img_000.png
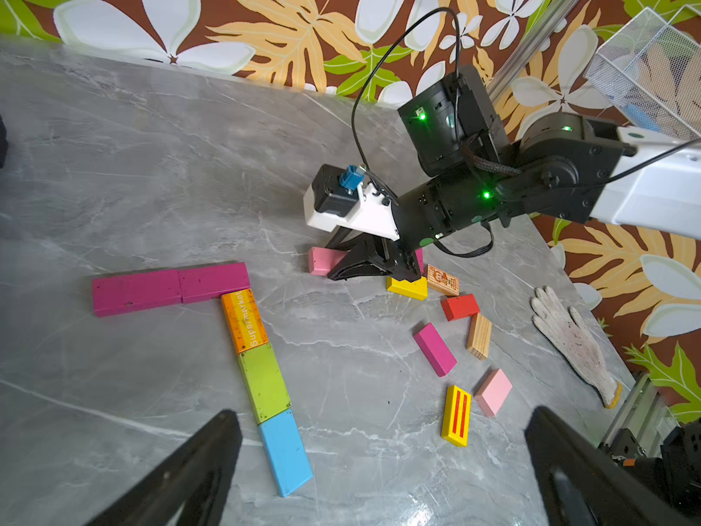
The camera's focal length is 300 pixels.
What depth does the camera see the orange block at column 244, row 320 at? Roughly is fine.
29 cm

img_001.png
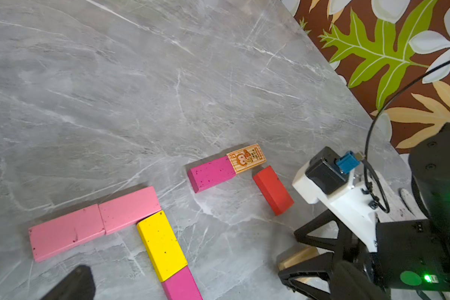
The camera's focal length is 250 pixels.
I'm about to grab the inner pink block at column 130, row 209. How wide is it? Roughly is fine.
3 cm

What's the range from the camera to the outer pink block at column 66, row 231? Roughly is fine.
24 cm

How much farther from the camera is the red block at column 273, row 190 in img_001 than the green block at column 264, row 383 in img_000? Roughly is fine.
8 cm

